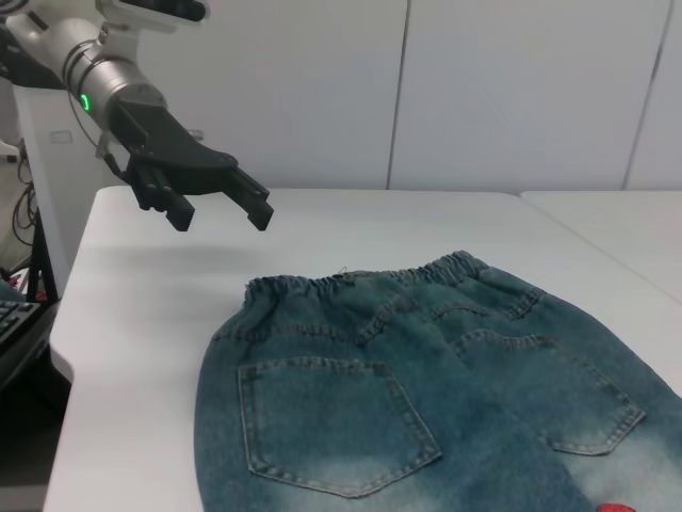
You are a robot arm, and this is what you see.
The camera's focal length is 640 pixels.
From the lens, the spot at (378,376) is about 19.3 in away.
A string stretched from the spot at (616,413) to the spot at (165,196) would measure 14.3 in.
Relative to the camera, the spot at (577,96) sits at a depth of 38.0 in.
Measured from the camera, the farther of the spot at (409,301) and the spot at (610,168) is the spot at (610,168).
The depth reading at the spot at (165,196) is 18.4 in.
